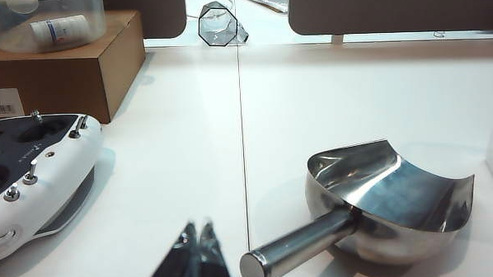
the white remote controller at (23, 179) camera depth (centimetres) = 28.8
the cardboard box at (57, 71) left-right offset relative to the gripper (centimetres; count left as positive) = +20.2
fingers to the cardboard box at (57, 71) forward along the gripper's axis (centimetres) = 23.9
